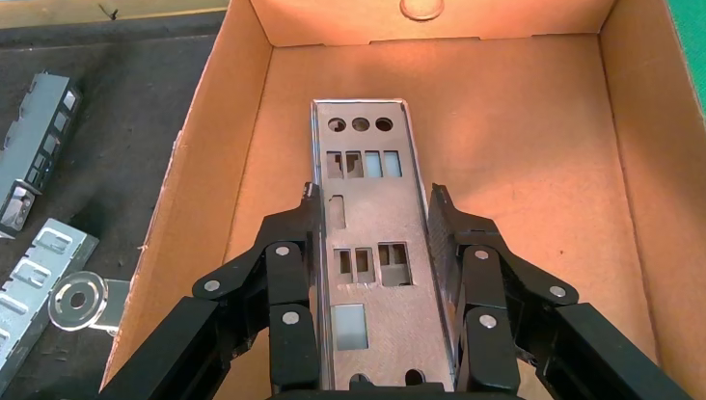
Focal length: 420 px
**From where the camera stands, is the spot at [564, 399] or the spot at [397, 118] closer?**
The spot at [564, 399]

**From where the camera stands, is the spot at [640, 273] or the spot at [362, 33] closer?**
The spot at [640, 273]

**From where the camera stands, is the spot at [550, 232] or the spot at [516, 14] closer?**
The spot at [550, 232]

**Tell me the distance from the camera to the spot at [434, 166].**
About 0.23 m

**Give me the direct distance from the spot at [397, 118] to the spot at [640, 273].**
About 0.13 m

